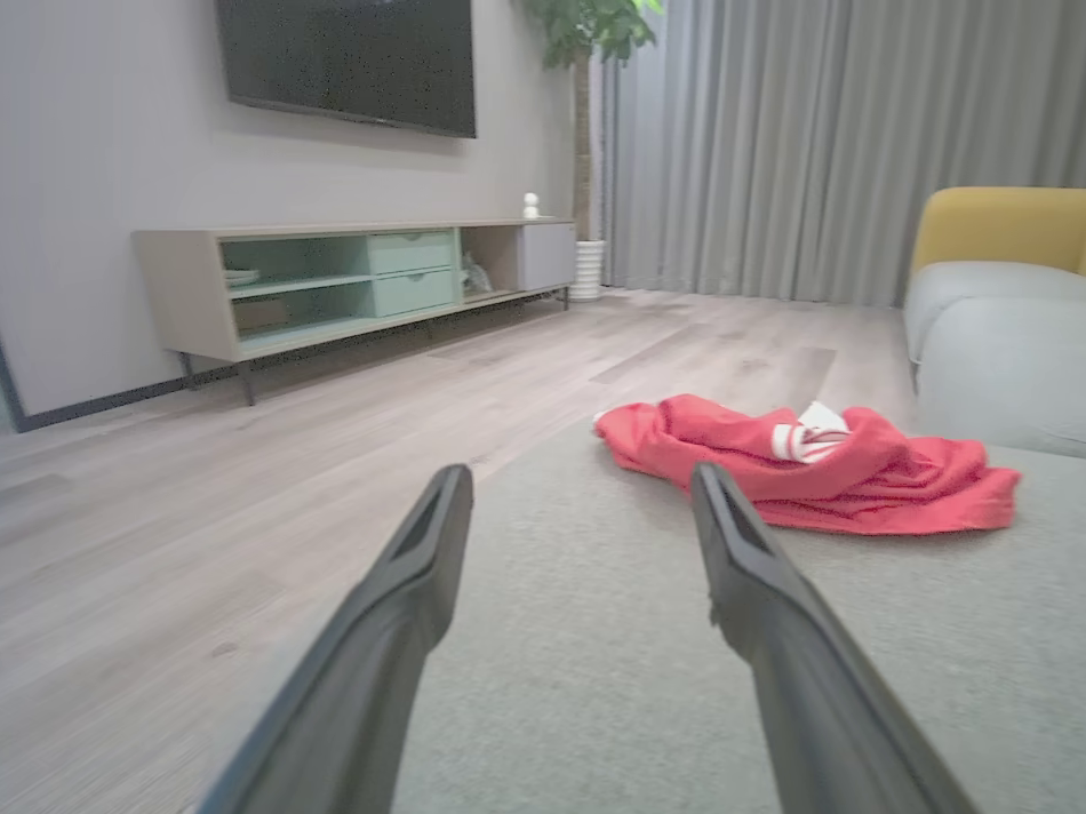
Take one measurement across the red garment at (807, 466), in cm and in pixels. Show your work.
Real size ≈ 26.0 cm
Endpoints: (612, 452), (1017, 482)
Apparent size = sqrt((1017 - 612)^2 + (482 - 452)^2) = 406 px
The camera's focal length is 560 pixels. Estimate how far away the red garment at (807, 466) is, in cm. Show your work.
Depth = focal length * real size / apparent size = 560 * 26.0 / 406 = 35.9 cm
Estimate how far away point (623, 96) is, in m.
3.724
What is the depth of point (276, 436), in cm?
148.7
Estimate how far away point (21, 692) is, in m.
0.683
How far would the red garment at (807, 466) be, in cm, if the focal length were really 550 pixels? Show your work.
Depth = focal length * real size / apparent size = 550 * 26.0 / 406 = 35.2 cm
